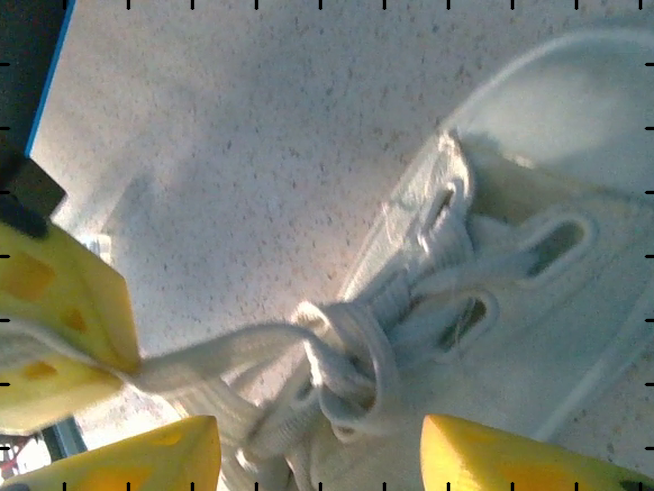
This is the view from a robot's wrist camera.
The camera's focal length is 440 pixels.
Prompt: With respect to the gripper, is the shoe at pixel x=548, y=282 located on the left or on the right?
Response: right

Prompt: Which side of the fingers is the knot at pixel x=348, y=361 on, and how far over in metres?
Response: right: 0.008 metres

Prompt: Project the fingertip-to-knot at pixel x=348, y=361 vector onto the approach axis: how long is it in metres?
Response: ~0.028 metres

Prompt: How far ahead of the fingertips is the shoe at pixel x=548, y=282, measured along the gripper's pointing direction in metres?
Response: ~0.033 metres

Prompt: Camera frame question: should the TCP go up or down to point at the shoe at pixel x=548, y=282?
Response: up

